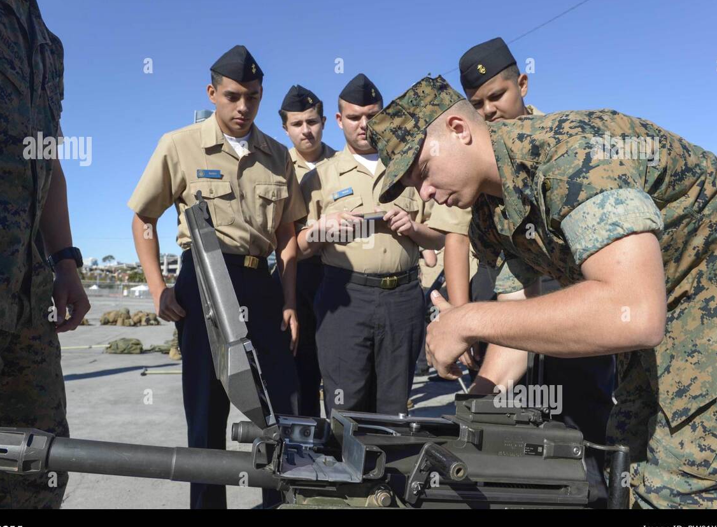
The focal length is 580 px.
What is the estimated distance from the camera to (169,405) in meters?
5.11

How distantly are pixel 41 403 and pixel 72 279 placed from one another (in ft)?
1.62

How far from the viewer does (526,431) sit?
1278 millimetres

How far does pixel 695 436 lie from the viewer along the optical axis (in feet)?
5.31

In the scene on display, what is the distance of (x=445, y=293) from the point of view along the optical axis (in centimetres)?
586

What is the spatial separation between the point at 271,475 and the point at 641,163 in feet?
3.70

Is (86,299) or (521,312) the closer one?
(521,312)

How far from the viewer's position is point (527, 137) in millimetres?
1562

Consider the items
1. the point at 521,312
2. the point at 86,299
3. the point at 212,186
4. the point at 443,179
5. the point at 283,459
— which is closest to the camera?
the point at 283,459

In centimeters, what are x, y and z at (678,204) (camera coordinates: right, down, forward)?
(85, -16, 156)

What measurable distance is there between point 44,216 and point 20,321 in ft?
1.85

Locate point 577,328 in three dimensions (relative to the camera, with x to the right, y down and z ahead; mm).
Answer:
(489, 146, 1312)

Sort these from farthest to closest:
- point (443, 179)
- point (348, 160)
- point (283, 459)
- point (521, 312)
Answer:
point (348, 160)
point (443, 179)
point (521, 312)
point (283, 459)

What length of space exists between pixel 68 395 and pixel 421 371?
3839 mm

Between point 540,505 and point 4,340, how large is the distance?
156 cm

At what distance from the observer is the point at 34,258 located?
6.13ft

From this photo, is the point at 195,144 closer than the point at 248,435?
No

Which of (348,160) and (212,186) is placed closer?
(212,186)

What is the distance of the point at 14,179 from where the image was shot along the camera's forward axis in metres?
1.73

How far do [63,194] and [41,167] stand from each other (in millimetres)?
434

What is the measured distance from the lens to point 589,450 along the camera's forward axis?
5.85ft

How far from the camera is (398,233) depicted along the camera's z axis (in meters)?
3.25
